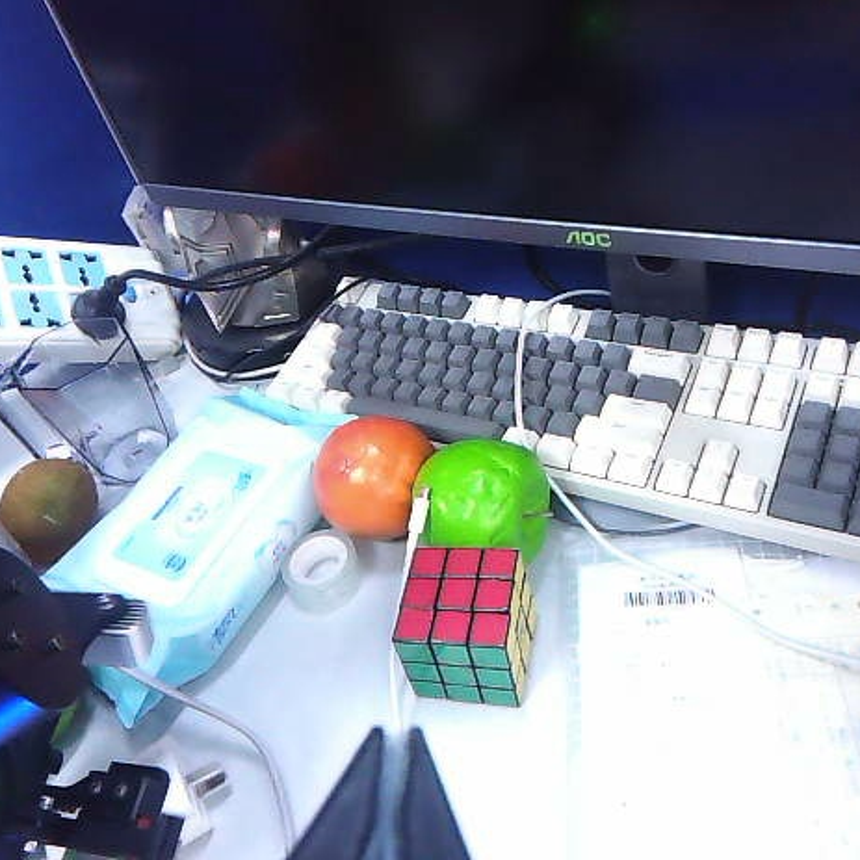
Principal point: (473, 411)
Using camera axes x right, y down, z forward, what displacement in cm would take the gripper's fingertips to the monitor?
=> 14.9, -15.3, 24.3
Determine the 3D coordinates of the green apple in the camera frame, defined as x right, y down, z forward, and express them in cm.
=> 0.9, 4.2, 45.5
